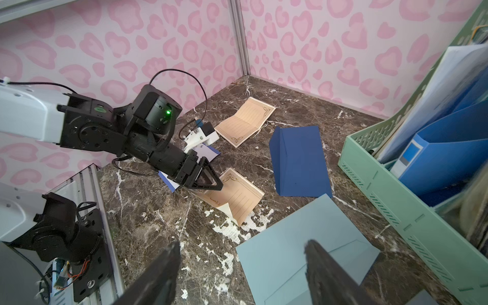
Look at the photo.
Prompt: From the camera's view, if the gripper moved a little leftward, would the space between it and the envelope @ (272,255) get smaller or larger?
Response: Larger.

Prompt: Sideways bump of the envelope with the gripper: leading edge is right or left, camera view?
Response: Right.

